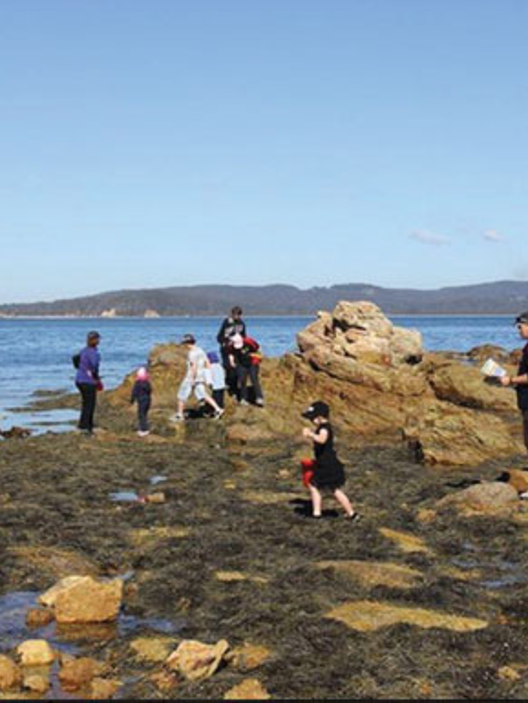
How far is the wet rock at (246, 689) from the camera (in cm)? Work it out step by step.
Opposite edges: (223, 694), (270, 694)
Real span ≈ 40.7 cm
Span in the image = 270 - 223 = 47 px
Focal length ≈ 870 px
Distance = focal length * real span / span in the image = 870 * 40.7 / 47 = 753.4 cm
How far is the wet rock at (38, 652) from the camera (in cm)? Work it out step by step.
Opposite edges: (14, 652), (56, 652)
Real span ≈ 39.0 cm
Span in the image = 56 - 14 = 42 px
Distance = focal length * real span / span in the image = 870 * 39.0 / 42 = 807.9 cm
